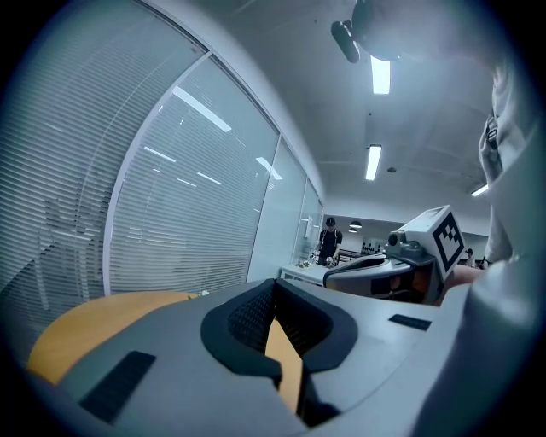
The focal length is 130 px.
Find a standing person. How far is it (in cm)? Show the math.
Pixel: (330, 239)
Edges: (319, 239), (341, 244)
Size in pixels = sqrt((341 - 319)**2 + (244 - 239)**2) = 23 px
True size ~ 50.2 cm
Distance = focal length * true size / size in pixels = 130 * 50.2 / 23 = 283.7 cm
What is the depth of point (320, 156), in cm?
315.8
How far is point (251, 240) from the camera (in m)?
1.293
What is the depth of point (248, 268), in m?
1.294
